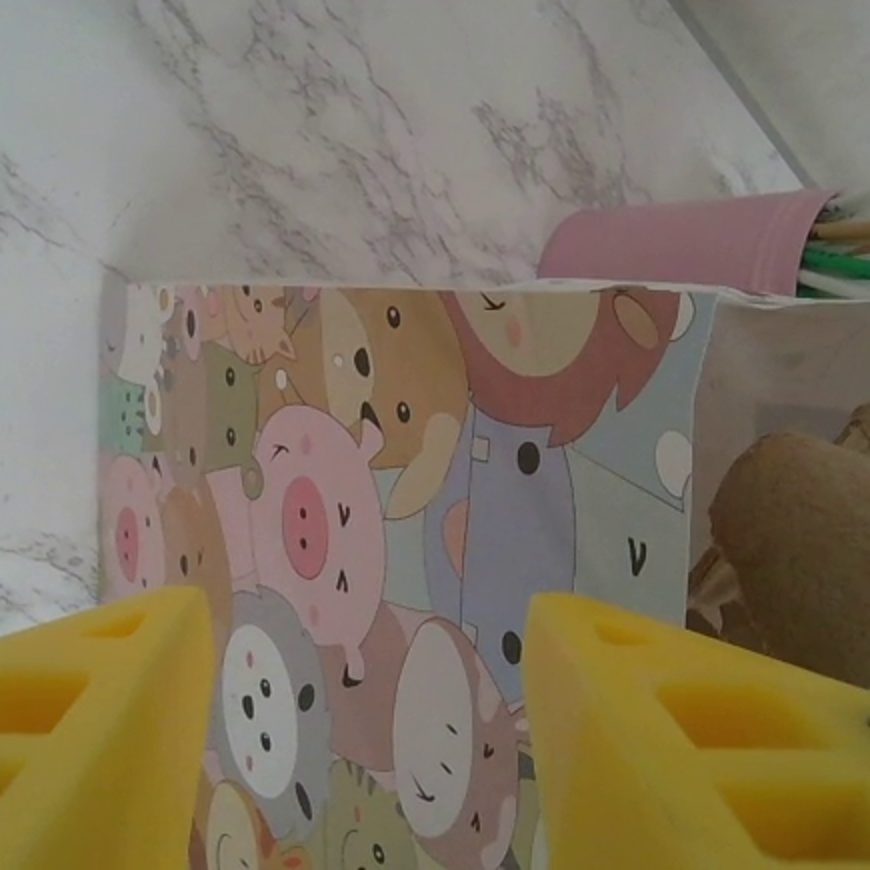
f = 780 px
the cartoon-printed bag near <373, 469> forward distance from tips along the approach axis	8 centimetres
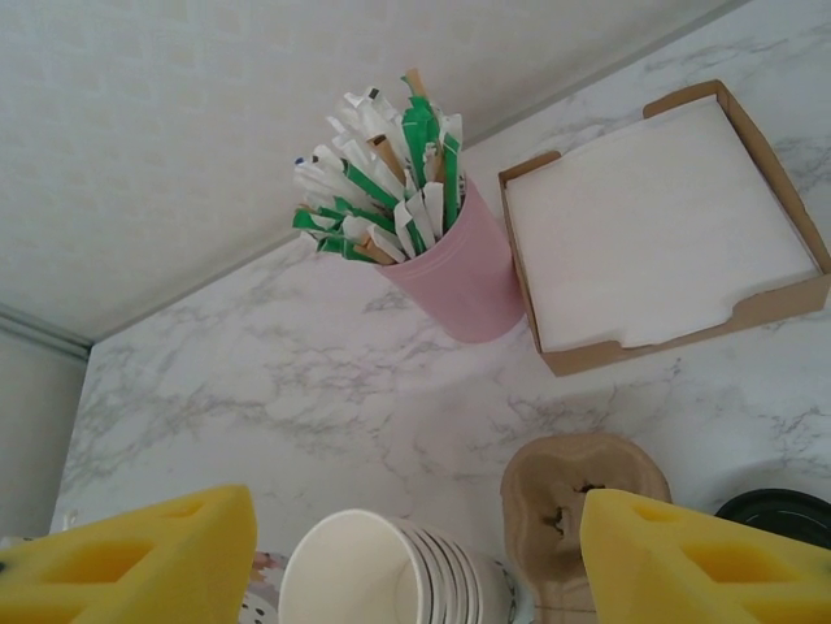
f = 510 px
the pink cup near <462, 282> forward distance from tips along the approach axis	33 centimetres
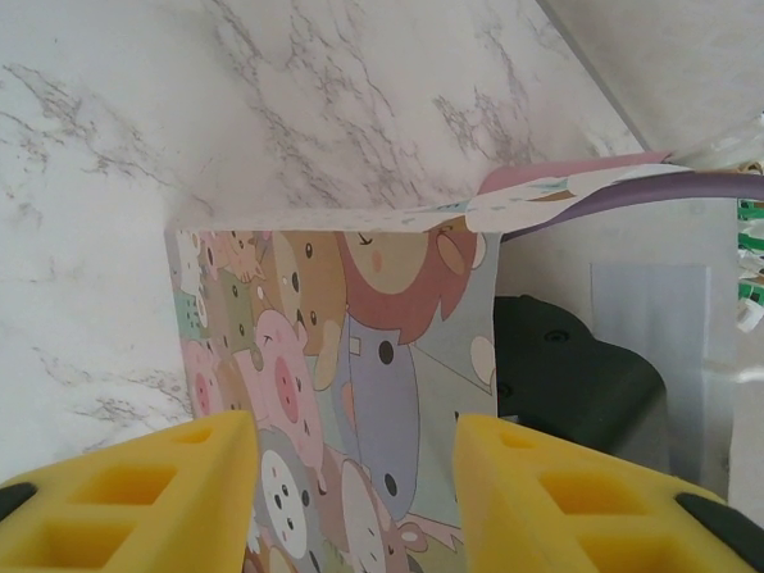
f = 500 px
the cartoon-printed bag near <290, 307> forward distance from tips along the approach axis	7 centimetres
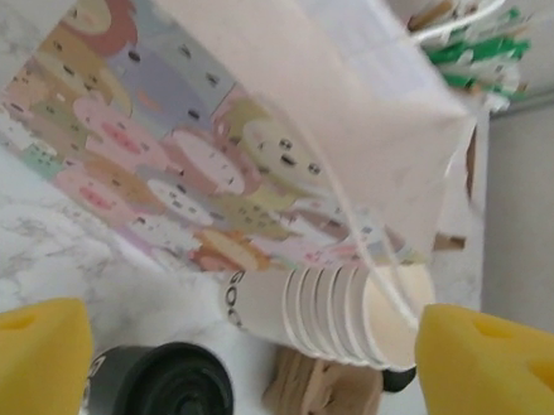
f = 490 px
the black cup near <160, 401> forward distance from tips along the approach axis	13 centimetres
